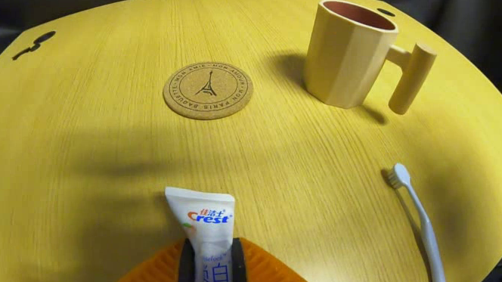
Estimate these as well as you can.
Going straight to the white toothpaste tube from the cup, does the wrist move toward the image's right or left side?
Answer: left
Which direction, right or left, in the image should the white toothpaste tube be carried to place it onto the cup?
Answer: right
